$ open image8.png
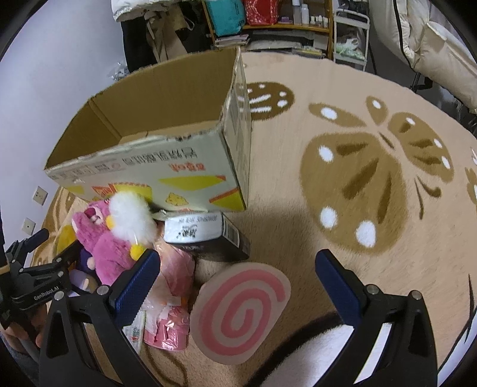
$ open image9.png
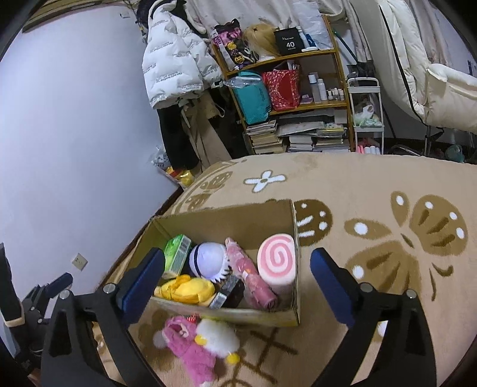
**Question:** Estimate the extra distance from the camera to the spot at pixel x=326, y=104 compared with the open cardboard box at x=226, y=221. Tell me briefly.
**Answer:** Around 60.8 cm, I think.

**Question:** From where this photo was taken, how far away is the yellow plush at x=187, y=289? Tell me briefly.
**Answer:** Somewhere near 24.0 cm.

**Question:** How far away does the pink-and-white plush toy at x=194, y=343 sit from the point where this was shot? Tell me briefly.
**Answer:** Roughly 17.7 cm from the viewpoint.

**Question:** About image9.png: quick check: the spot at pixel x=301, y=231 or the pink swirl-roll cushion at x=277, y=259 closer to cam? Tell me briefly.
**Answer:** The pink swirl-roll cushion at x=277, y=259, by the look of it.

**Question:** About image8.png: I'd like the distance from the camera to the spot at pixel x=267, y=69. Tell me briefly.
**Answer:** 31.7 cm.

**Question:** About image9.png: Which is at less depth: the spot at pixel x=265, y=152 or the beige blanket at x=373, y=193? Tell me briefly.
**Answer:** It looks like the beige blanket at x=373, y=193 is nearer.

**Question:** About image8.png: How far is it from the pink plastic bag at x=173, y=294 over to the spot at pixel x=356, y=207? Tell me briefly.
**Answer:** Close to 19.9 cm.

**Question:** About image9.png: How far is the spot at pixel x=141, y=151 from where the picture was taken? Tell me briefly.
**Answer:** About 112.7 cm from the camera.

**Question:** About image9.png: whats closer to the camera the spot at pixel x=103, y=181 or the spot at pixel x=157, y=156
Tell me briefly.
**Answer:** The spot at pixel x=103, y=181 is closer to the camera.

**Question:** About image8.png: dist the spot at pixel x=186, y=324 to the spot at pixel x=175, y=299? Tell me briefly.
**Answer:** My estimate is 2.7 cm.

